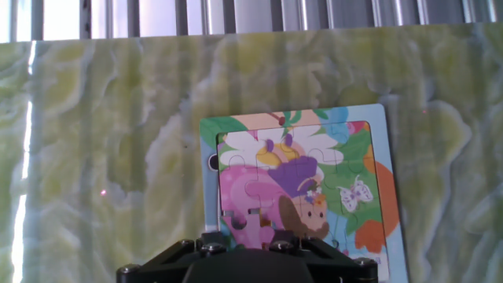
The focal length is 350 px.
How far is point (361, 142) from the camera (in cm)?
27.7
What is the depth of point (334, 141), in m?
0.276
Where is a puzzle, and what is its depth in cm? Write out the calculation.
Position in the image: (302, 185)
Endpoints: (206, 207), (394, 192)
Size in the image = sqrt((394 - 206)**2 + (207 - 192)**2) = 189 px
Physical size ~ 14.4 cm
Distance from the camera = focal length * physical size / size in the image = 350 * 14.4 / 189 = 26.7 cm
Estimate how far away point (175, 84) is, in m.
0.288
